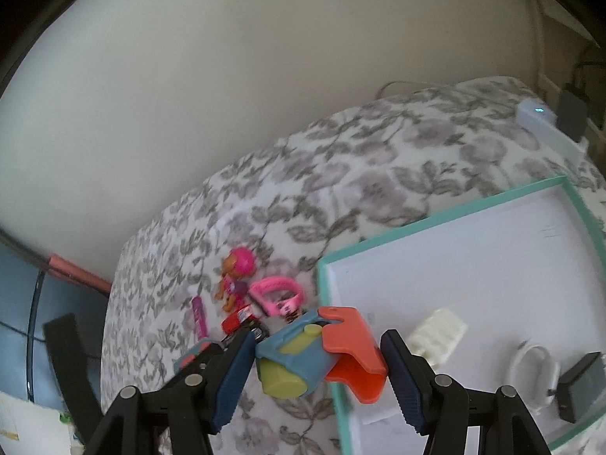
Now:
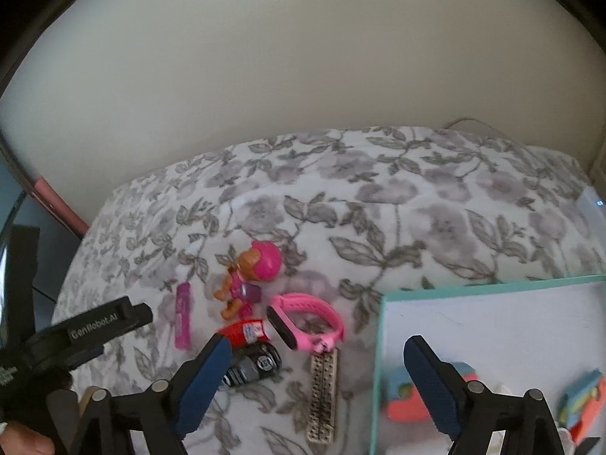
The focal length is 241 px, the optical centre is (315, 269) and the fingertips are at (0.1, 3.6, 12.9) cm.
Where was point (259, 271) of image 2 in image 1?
[239, 270]
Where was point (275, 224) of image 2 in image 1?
[249, 232]
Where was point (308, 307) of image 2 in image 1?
[278, 285]
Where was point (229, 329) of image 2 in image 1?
[230, 317]
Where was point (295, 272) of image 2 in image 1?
[268, 263]
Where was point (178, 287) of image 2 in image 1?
[192, 302]
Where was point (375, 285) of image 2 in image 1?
[324, 254]
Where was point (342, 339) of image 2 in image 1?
[304, 301]
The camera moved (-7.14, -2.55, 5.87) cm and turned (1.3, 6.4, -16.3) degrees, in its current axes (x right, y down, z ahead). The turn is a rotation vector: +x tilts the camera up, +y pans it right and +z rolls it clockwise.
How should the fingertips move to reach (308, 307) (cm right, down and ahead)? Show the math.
In image 1: (278, 285)
Lens distortion: small
Corrected for the turn = (278, 285) rotated by (-1.3, -6.4, 16.3) degrees = (246, 276)
Parallax in x = 246 - 308 = -62 px
Pixels from centre = 246 - 315 = -69 px
Depth = (focal length * move right - pixels from centre * move ahead) / parallax = (241 * (-7.14) - (-69) * 5.87) / (-62) = (-1720.74 - (-405.03)) / (-62) = -1315.71 / (-62) = 21.2 cm
Right of the camera = (x - centre x) * depth / focal length = (308 - 315) * 21.2 / 241 = -0.6 cm
Down from the camera = (y - centre y) * depth / focal length = (307 - 269) * 21.2 / 241 = 3.3 cm
Offset = (right, down, depth) - fingertips = (-0.6, 3.3, 21.2) - (0.1, 3.6, 12.9) = (-0.7, -0.3, 8.3) cm
Between the fingers? no
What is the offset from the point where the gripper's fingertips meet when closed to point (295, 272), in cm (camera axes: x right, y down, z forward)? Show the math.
In image 1: (268, 263)
Lens distortion: small
Corrected for the turn = (268, 263) rotated by (-1.3, -6.4, 16.3) degrees = (243, 251)
Parallax in x = 243 - 295 = -52 px
Pixels from centre = 243 - 315 = -72 px
Depth = (focal length * move right - pixels from centre * move ahead) / parallax = (241 * (-7.14) - (-72) * 5.87) / (-52) = (-1720.74 - (-422.64)) / (-52) = -1298.1 / (-52) = 25.0 cm
Right of the camera = (x - centre x) * depth / focal length = (295 - 315) * 25.0 / 241 = -2.1 cm
Down from the camera = (y - centre y) * depth / focal length = (272 - 269) * 25.0 / 241 = 0.3 cm
Offset = (right, down, depth) - fingertips = (-2.1, 0.3, 25.0) - (0.1, 3.6, 12.9) = (-2.2, -3.3, 12.1) cm
Between the fingers? no
